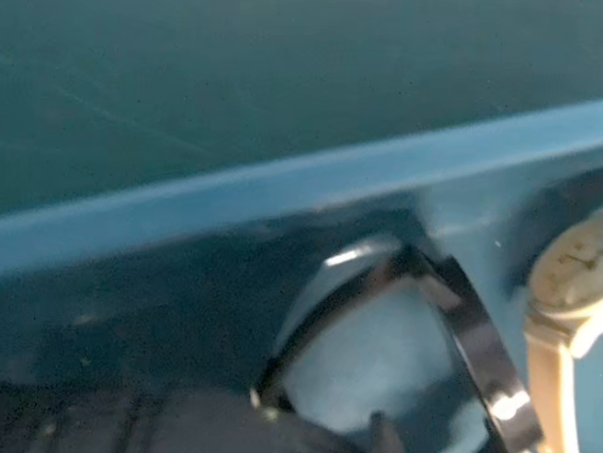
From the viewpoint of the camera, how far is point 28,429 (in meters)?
0.10

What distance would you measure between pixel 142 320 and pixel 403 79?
71 mm

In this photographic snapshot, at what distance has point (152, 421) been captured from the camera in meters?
0.10

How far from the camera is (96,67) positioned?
0.414 feet

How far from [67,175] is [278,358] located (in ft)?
0.17

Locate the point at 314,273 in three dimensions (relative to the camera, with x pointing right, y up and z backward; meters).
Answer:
(0.004, -0.009, -0.131)

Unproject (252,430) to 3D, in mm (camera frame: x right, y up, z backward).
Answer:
(-6, -28, -95)

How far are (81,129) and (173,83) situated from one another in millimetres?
19

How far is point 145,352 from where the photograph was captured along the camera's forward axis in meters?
0.13

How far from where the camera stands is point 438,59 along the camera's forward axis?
13.6 cm

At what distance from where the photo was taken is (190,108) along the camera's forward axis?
0.13 m

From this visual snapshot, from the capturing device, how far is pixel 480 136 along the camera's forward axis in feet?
0.28

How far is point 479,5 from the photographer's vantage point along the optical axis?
5.37 inches

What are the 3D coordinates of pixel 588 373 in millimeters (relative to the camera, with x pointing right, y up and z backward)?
(72, -34, -146)

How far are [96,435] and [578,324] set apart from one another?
8.8 centimetres

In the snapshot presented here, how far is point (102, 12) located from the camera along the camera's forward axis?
0.12m

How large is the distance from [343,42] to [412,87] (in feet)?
0.06

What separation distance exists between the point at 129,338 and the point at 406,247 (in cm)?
5.7
